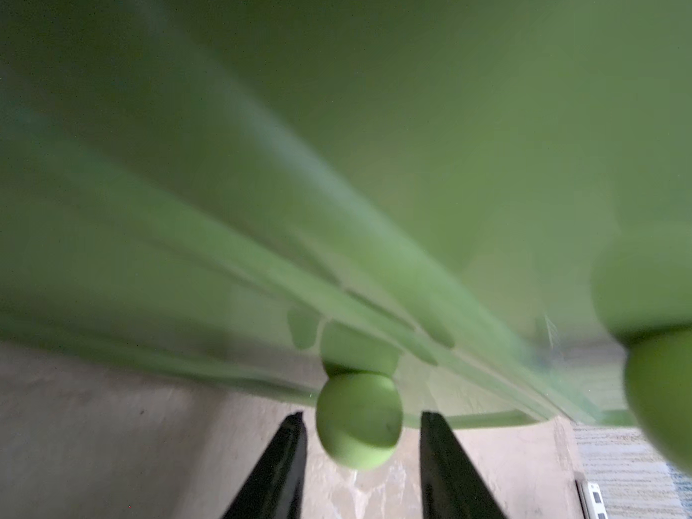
**Question:** Which lies at a shorter distance from the camera: pixel <70, 367> or pixel <413, 511>?
**Answer:** Pixel <70, 367> is in front.

**Question:** Which lies at a shorter distance from the camera: pixel <455, 445> or pixel <529, 484>?
**Answer:** Pixel <455, 445> is in front.

**Question:** Which lies at a shorter distance from the camera: pixel <165, 404> or pixel <4, 426>?
**Answer:** Pixel <4, 426> is in front.

**Question:** From the camera, how far is pixel <368, 445>?
**Answer:** Around 3.6 inches.

**Question:** Checking: how far is pixel <368, 445> from pixel <455, 445>?
**Answer:** Roughly 0.9 inches in a straight line.

**Question:** In the actual world, pixel <529, 484> is how far from pixel <4, 426>?
**Answer:** Somewhere around 13.5 inches.

